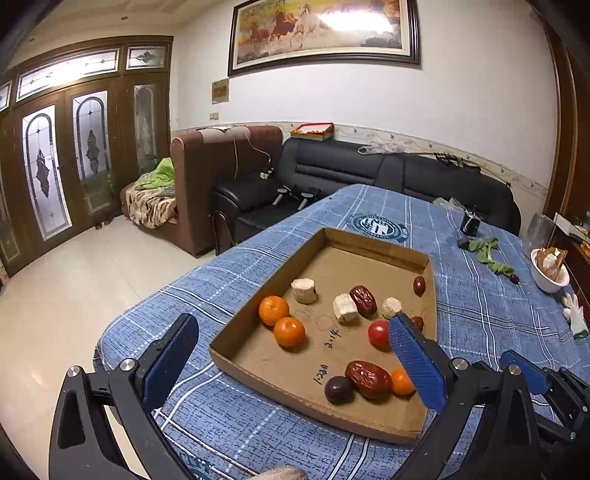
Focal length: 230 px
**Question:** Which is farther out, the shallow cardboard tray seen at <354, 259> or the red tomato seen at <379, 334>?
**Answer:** The shallow cardboard tray

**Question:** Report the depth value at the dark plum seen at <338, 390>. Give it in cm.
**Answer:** About 17.1 cm

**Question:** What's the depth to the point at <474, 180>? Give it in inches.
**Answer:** About 41.7 in

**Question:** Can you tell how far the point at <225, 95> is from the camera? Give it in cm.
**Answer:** About 203.6 cm

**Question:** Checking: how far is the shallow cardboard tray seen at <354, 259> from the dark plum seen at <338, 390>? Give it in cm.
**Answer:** About 25.1 cm

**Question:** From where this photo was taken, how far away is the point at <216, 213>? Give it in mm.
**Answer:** About 1545 mm

